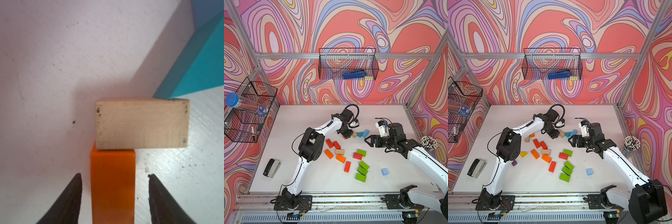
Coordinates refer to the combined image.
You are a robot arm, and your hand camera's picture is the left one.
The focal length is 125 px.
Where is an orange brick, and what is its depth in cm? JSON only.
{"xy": [112, 193], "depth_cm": 8.4}
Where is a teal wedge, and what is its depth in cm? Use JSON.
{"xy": [205, 67], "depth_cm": 7.3}
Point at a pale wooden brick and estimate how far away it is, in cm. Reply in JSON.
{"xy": [141, 123], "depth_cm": 7.8}
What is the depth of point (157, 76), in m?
0.098
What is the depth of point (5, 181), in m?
0.112
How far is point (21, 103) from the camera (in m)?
0.103
